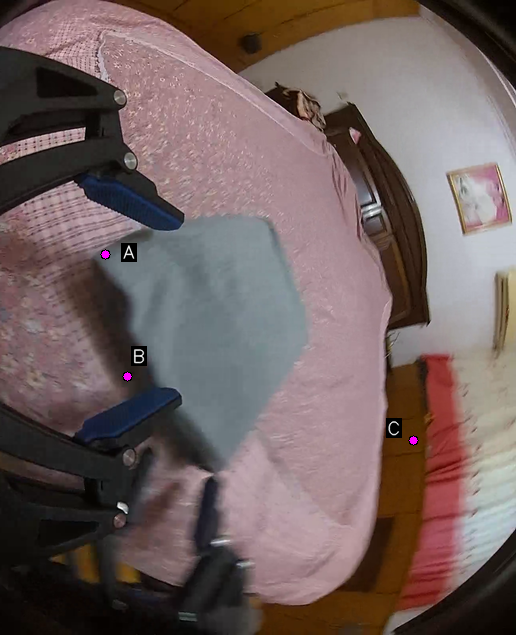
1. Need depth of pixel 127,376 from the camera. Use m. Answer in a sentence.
Pixel 127,376 appears at a camera distance of 0.135 meters.
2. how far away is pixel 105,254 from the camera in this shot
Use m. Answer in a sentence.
Relative to the camera, pixel 105,254 sits at a depth of 0.114 meters.
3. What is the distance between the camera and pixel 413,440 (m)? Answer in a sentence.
Relative to the camera, pixel 413,440 sits at a depth of 1.232 meters.
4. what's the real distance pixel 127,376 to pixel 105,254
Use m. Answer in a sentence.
Between pixel 127,376 and pixel 105,254, the distance is 0.074 meters.
